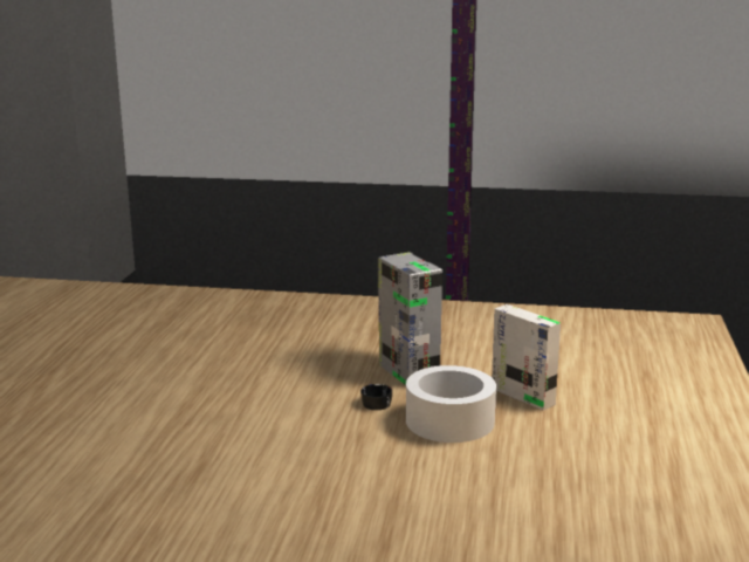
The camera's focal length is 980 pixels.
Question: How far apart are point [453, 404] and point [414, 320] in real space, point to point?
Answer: 156mm.

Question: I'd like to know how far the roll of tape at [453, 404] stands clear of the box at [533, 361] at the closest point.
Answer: 50mm.

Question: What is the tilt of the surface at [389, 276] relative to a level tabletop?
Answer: 90 deg.

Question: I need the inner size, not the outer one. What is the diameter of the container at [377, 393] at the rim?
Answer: 35mm.

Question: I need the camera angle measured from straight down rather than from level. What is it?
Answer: 71 deg.

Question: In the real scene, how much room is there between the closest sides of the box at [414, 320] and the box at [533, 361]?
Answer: 67mm.

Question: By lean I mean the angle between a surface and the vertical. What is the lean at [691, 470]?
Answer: 90 deg.

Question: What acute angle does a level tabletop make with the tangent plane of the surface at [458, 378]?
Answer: 90 deg.

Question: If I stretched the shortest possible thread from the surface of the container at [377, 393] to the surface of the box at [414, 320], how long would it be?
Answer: 40mm.

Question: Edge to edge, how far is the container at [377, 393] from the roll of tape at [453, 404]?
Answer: 26mm.

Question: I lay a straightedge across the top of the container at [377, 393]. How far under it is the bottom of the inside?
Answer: 16mm.

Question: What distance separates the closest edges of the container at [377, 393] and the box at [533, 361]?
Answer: 130mm.

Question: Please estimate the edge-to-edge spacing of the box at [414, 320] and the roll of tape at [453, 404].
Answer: 49mm.

